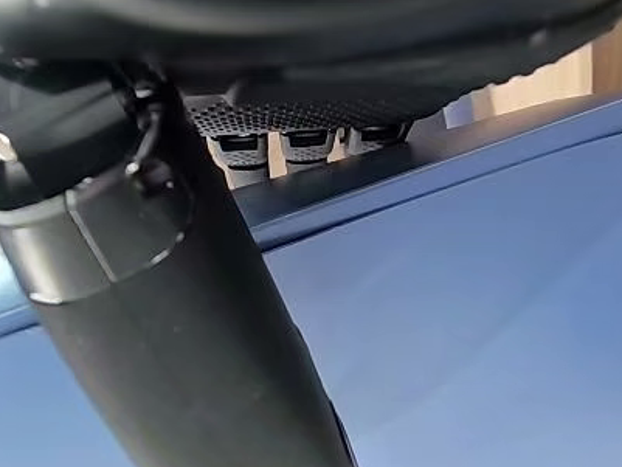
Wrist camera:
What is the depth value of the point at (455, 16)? Roughly 2in.
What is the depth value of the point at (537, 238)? Roughly 4in.
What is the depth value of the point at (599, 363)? Roughly 5in.
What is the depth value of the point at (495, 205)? Roughly 4in.
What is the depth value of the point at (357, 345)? Roughly 4in.
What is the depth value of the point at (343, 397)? Roughly 4in.
